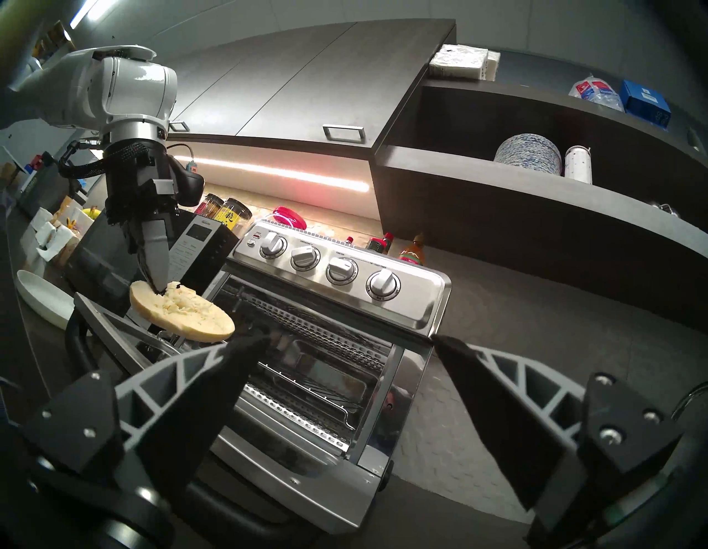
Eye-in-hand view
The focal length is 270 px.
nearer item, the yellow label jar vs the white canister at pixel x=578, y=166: The white canister.
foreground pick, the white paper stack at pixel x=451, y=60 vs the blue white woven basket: The blue white woven basket.
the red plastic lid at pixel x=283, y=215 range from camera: 85.9 cm.
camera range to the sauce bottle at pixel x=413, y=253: 65.3 cm.
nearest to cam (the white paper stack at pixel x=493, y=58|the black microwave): The black microwave.
